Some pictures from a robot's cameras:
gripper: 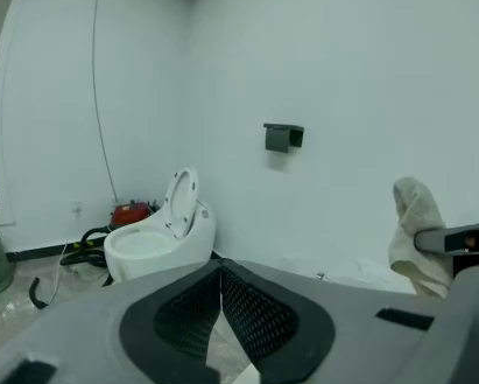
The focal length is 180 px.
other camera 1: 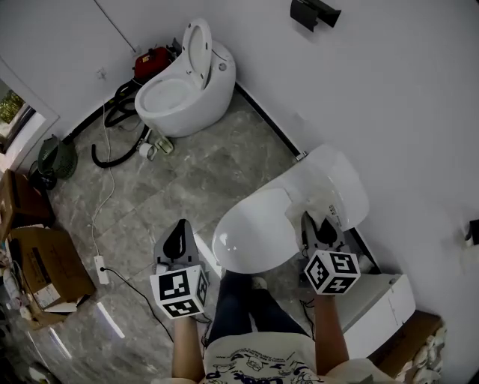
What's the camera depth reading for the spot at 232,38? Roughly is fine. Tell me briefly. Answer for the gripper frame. Estimated at 0.95 m.
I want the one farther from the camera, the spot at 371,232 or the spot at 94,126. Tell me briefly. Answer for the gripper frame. The spot at 94,126 is the farther one.
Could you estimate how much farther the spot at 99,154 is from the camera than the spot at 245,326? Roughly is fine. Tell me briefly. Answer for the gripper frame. Roughly 0.99 m farther from the camera.
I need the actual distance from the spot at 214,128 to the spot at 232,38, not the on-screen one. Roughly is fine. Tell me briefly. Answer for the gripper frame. It comes to 0.65 m.
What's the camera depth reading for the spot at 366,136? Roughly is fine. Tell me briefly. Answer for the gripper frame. It's 0.65 m away.
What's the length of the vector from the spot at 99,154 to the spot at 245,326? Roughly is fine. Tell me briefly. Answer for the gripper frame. Around 1.50 m.
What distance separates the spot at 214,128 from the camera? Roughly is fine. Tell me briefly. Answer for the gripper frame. The spot at 214,128 sits about 1.20 m away.
